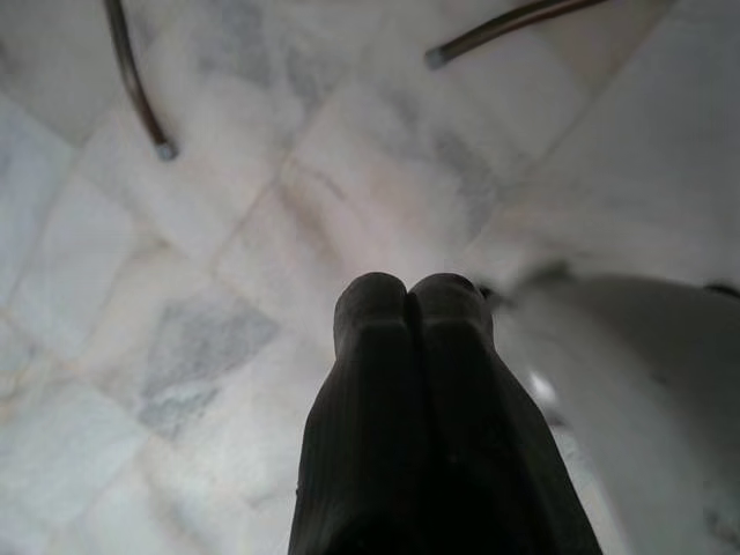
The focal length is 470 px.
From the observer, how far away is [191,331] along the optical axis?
69.5cm

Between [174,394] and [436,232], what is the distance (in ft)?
1.465

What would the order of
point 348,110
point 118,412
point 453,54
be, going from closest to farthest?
point 453,54, point 348,110, point 118,412

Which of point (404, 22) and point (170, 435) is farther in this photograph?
point (170, 435)

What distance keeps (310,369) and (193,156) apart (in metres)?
0.346

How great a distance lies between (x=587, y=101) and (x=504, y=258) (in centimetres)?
22.7

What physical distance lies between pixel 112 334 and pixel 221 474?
263 mm

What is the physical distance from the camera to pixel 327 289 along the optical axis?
0.662 m

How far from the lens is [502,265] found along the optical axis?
0.630 metres

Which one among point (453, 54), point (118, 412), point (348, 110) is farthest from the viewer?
point (118, 412)

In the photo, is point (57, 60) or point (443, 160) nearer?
point (443, 160)

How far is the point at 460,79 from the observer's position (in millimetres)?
630

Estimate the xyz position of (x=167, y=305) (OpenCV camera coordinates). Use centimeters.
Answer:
(-30.0, 3.9, 69.8)

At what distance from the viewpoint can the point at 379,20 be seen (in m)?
0.642

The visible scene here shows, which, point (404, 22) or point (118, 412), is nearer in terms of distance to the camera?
point (404, 22)

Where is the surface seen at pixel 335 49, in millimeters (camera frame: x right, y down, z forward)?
(-50, -314, 652)

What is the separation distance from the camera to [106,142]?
70.6cm

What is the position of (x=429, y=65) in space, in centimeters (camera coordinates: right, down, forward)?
(7.6, -28.4, 63.4)

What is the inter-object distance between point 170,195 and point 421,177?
36.1 centimetres

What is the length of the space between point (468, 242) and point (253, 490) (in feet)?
1.534

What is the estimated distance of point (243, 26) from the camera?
66.9cm

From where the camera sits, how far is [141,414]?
2.337 ft

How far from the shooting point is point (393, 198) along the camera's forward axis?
0.646 meters
